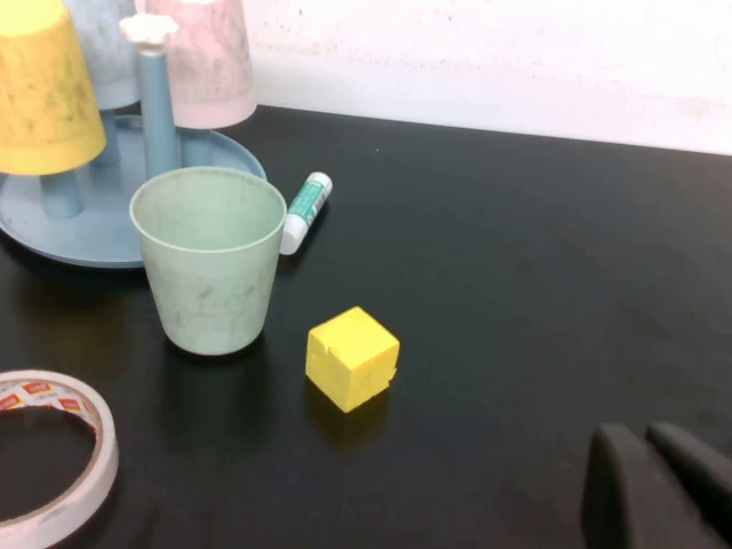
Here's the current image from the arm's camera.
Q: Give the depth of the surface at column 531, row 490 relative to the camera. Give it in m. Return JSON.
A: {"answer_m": 0.370}
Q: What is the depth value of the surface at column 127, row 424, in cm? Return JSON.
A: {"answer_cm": 36.5}
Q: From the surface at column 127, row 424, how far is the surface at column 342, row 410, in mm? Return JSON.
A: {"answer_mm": 115}
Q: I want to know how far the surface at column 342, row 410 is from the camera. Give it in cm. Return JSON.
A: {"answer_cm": 39.1}
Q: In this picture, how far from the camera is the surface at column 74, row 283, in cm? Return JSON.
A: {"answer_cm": 44.1}
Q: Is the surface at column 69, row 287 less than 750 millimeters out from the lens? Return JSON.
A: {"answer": true}
